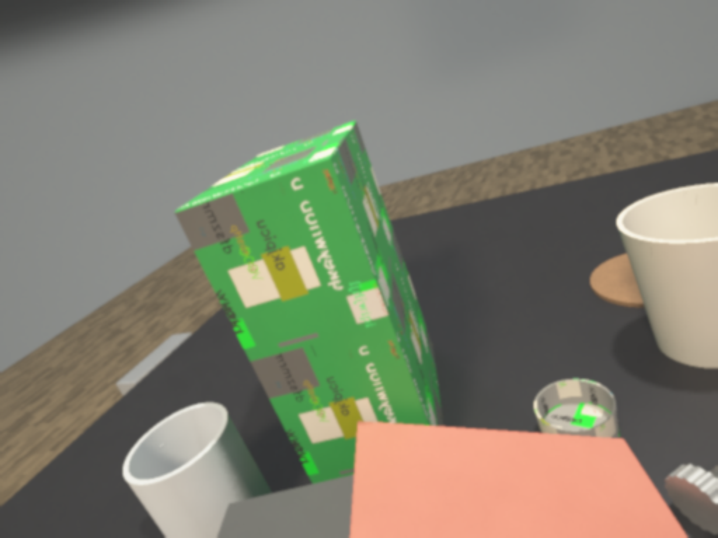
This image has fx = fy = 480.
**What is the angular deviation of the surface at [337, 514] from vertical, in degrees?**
Around 90°.

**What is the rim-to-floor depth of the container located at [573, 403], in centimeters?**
Around 1.8 centimetres.

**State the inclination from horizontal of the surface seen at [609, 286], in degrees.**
Around 0°.

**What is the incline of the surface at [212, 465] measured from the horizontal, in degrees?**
Around 90°.

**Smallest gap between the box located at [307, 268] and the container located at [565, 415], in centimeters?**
Around 6.1 centimetres.

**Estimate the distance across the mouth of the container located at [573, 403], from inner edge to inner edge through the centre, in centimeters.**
Around 4.4 centimetres.

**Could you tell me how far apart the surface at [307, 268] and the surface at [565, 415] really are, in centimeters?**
Around 19.7 centimetres.

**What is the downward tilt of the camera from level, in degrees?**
Around 21°.

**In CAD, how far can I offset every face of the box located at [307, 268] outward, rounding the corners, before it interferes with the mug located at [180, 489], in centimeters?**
Around 3.3 centimetres.

